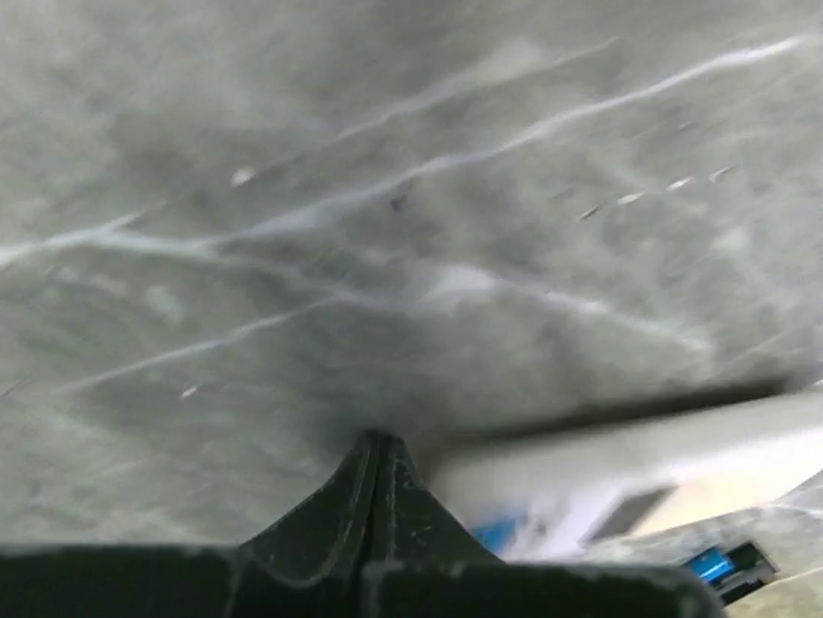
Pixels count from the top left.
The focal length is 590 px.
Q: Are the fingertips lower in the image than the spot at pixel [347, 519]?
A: No.
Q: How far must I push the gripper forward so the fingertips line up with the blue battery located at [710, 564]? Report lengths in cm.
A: 1.6
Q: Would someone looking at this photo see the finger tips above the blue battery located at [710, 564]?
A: Yes.
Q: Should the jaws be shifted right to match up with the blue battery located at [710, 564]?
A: Yes.
